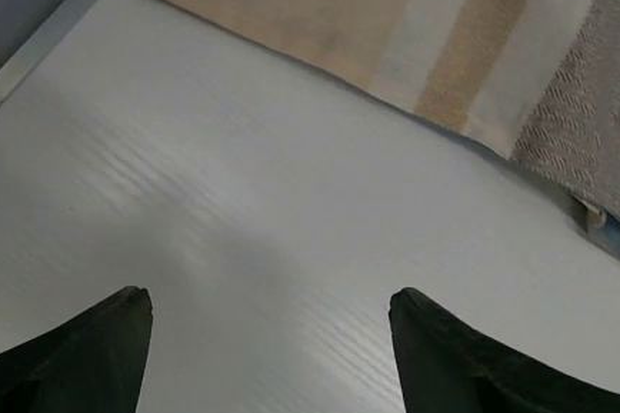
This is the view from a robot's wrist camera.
How far do the arm's fingertips sit from the cloth near (506, 13)? Give it in centimetres. Number only.
=> 20
